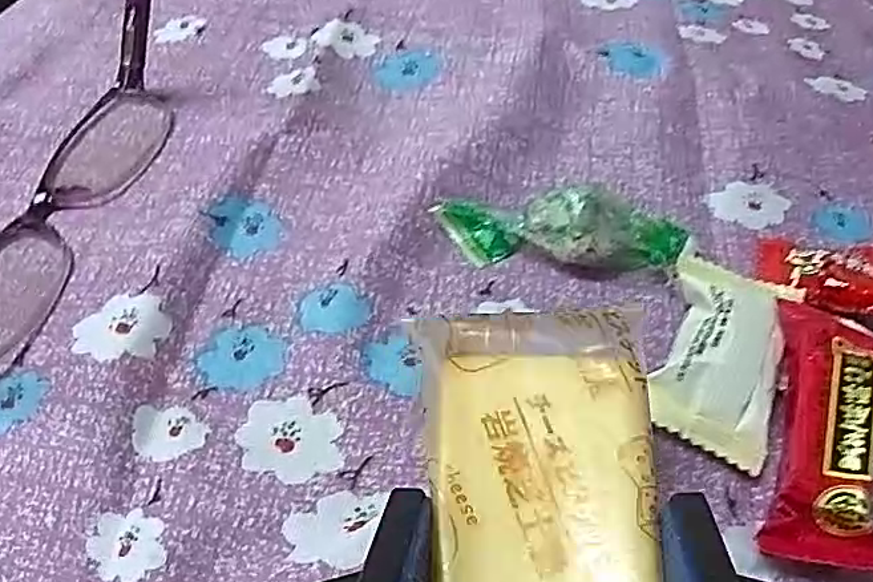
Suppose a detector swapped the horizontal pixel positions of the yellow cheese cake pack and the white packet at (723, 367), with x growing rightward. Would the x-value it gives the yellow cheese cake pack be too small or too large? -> Too large
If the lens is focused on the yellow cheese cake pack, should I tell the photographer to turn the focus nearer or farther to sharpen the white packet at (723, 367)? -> Farther
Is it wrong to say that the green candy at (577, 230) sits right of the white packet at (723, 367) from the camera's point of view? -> Yes
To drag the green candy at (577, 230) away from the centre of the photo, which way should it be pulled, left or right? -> Right
